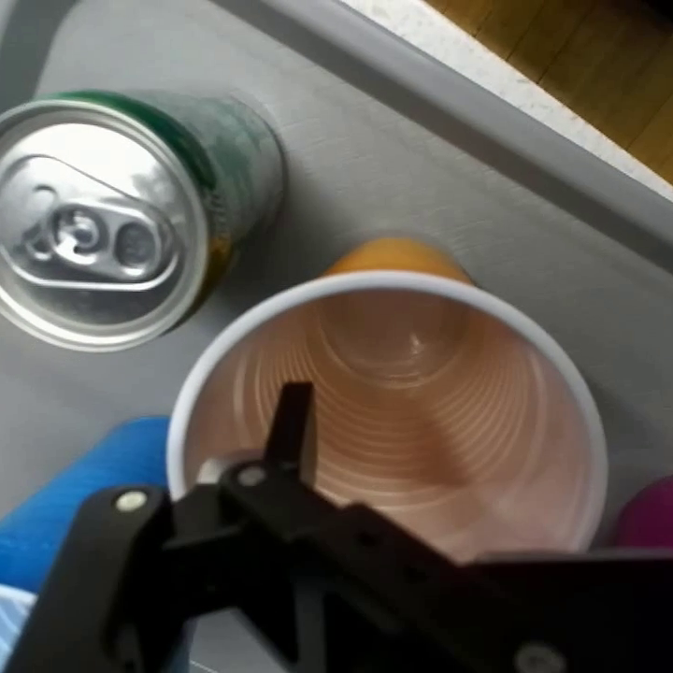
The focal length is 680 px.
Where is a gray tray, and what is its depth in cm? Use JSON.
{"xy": [416, 157], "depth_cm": 23.7}
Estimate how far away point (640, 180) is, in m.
0.236
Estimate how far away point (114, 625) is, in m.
0.083
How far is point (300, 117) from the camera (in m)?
0.234
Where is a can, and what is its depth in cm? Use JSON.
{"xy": [121, 183], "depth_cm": 14.2}
